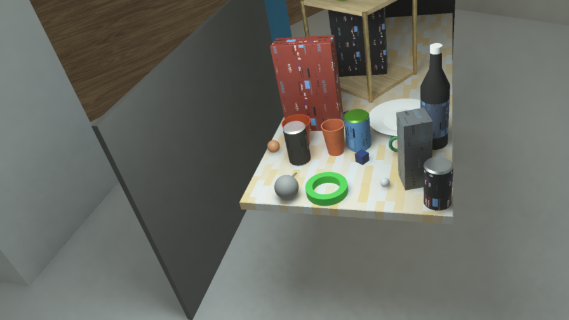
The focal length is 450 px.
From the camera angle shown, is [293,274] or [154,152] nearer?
[154,152]

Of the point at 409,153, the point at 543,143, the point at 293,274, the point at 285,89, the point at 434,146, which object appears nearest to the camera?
the point at 409,153

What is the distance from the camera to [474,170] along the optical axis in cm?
214.2

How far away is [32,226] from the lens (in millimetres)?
2045

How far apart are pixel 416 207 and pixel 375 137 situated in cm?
33.4

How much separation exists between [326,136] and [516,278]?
3.048 ft

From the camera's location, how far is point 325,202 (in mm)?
1183

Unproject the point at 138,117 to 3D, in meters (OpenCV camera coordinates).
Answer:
(-0.448, -0.131, 1.389)

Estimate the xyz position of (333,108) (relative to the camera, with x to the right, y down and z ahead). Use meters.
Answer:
(0.154, -0.160, 1.421)

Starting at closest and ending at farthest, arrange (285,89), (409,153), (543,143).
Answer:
1. (409,153)
2. (285,89)
3. (543,143)

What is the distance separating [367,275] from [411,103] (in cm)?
69.4

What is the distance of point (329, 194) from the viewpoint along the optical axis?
3.900 ft

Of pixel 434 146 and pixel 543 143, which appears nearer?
pixel 434 146

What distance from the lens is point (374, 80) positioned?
5.465ft

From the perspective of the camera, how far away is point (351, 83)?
5.517 ft

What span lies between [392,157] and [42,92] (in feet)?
5.38

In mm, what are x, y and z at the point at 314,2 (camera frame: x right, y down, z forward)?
(101, -539, 1554)

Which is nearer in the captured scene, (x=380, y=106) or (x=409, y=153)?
(x=409, y=153)

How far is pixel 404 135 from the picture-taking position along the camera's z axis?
108.5 centimetres

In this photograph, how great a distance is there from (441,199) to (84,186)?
6.181 ft

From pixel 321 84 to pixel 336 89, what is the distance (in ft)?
0.15

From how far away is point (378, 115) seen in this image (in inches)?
58.23

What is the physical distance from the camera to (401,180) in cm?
121.7
